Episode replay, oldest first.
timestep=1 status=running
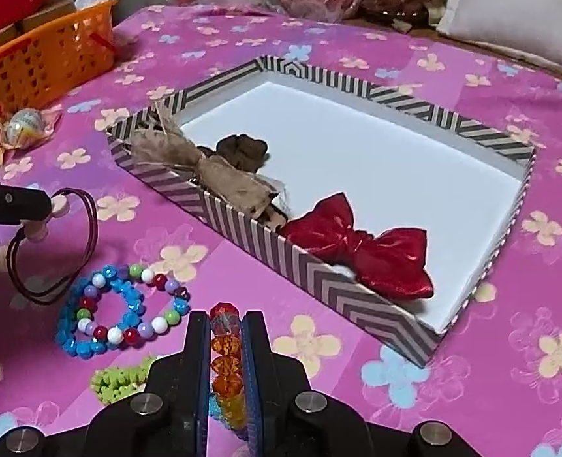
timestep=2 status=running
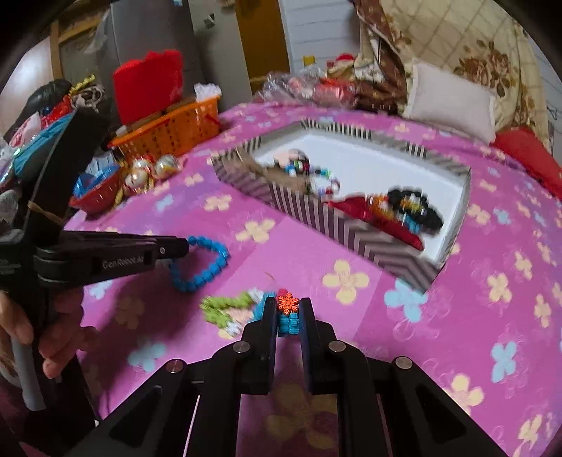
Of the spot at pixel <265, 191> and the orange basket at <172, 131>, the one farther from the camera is the orange basket at <172, 131>.
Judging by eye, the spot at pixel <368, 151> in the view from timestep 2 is 329 mm from the camera.
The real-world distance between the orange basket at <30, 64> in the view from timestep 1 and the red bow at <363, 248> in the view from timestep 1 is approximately 506 mm.
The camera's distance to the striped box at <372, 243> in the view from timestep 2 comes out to 161 mm.
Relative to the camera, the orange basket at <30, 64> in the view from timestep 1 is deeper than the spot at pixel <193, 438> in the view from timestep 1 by 379 mm.
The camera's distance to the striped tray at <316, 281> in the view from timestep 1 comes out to 232 mm.
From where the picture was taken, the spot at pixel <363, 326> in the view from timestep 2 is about 142 mm away.
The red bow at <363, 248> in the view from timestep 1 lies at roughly 244 mm from the camera.
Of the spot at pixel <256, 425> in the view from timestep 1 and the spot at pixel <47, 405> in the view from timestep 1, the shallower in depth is the spot at pixel <256, 425> in the view from timestep 1.
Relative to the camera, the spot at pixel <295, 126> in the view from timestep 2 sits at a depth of 381 mm.
